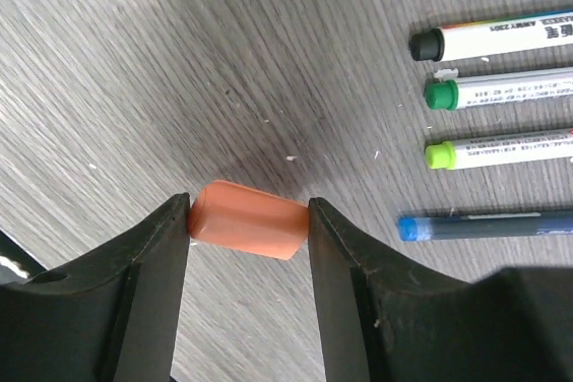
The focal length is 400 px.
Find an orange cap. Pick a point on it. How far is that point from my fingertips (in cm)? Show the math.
Where the fingertips would meet: at (248, 203), depth ≈ 14.9 cm
Orange cap: at (241, 221), depth ≈ 14.0 cm
Ahead = object depth - fingertip depth = 14.0 - 14.9 = -0.9 cm
Right of the fingertips ≈ -0.3 cm
Down from the fingertips ≈ 0.5 cm
Total distance = sqrt(ahead^2 + right^2 + down^2) = sqrt((-0.9)^2 + (-0.3)^2 + 0.5^2) = 1.1 cm
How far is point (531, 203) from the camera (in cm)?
16.9
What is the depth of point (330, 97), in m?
0.14
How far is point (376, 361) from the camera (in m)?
0.07
